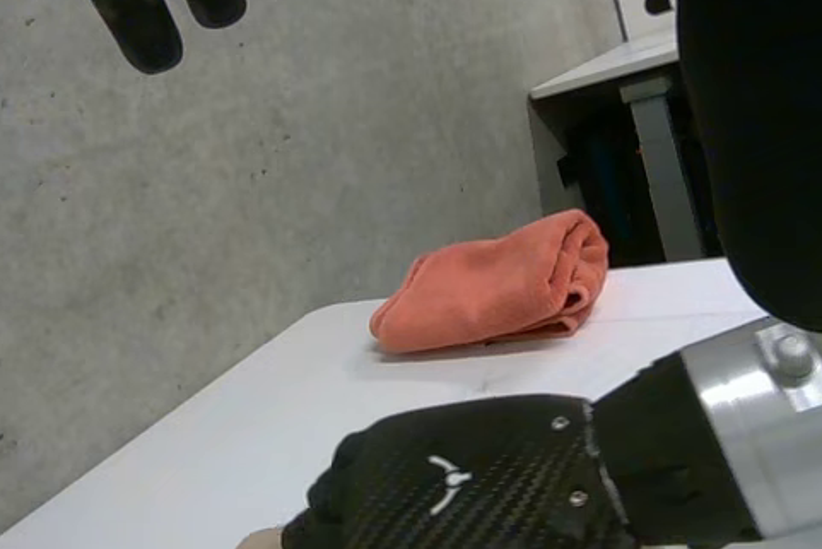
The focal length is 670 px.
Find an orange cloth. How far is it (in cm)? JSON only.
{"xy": [499, 283], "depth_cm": 63.6}
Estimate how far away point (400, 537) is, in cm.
21.9
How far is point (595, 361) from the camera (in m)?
0.550
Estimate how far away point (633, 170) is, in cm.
188.9
